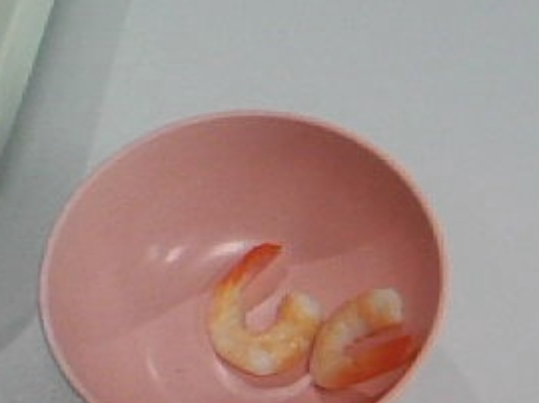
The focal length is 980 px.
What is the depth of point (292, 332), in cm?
36.8
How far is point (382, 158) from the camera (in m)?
0.350
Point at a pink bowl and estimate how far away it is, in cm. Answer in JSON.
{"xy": [216, 184], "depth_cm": 37.3}
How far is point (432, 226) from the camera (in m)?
0.335
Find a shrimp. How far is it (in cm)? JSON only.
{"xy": [336, 364], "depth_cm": 35.6}
